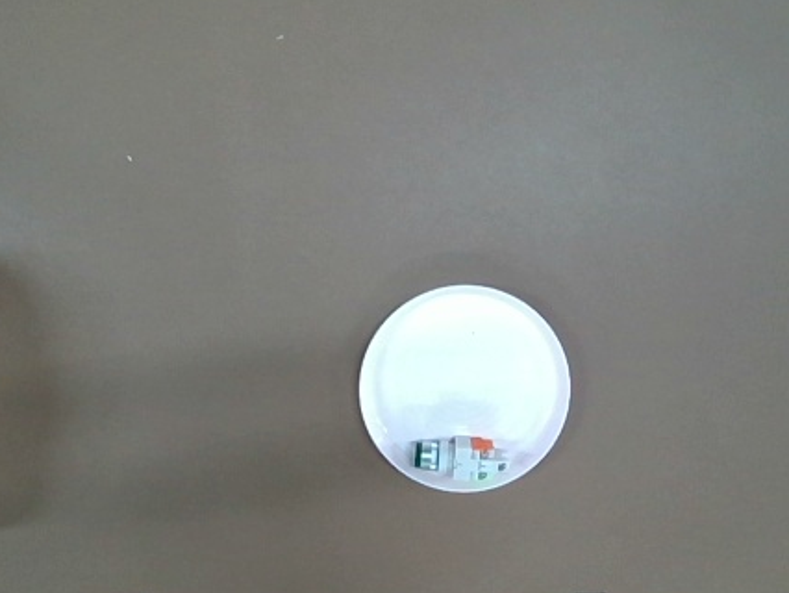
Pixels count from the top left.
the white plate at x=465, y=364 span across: 0.185 meters
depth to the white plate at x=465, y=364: 0.640 meters
